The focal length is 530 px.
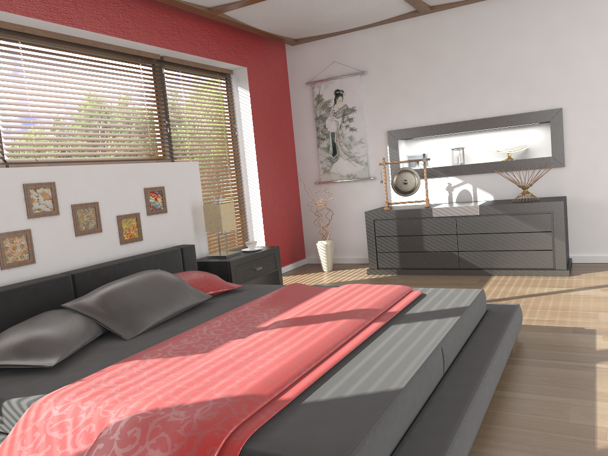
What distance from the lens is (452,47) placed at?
4.96 metres

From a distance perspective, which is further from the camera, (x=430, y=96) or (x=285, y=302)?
(x=430, y=96)

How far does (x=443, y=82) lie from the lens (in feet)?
16.5

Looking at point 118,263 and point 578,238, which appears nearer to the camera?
point 118,263

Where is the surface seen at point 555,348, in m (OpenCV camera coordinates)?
(1.29, 0.62, 2.70)

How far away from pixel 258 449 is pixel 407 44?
4.61 metres

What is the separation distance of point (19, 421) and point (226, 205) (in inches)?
100

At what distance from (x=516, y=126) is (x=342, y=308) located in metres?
3.30

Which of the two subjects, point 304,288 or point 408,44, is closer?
point 304,288

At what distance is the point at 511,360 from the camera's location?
102 inches

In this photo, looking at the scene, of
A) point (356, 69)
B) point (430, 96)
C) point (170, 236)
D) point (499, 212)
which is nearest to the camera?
point (170, 236)

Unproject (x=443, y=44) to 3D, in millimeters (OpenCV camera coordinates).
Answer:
(1321, -1743, 4995)

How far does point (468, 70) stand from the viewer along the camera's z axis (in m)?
4.92

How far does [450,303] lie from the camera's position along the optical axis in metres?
2.59

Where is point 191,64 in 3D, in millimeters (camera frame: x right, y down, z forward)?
(-997, -1450, 4667)

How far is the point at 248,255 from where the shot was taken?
13.6 feet

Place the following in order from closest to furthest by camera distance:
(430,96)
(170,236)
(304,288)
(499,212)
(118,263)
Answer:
(304,288), (118,263), (170,236), (499,212), (430,96)

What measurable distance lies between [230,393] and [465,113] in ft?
13.5

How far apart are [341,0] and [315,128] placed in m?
1.77

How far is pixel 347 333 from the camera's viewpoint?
2.13 metres

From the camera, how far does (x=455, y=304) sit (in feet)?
8.38

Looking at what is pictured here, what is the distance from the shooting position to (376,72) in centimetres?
535

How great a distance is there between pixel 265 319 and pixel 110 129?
220 cm
